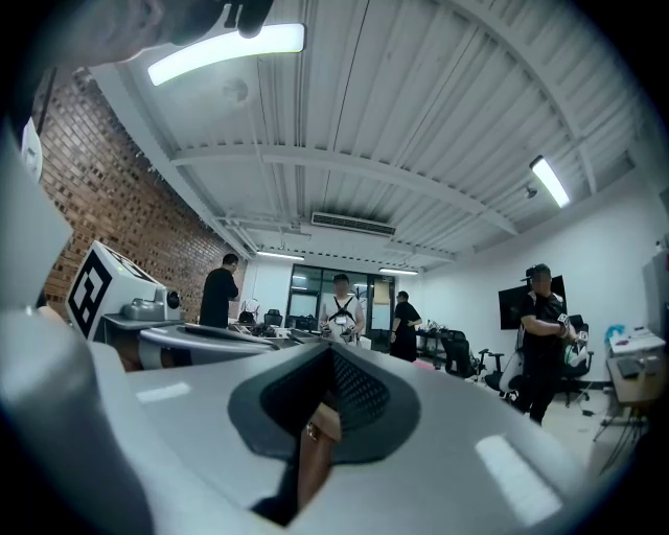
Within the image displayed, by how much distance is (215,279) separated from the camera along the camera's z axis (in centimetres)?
159.1

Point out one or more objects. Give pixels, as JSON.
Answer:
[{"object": "brick wall", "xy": [116, 199]}]
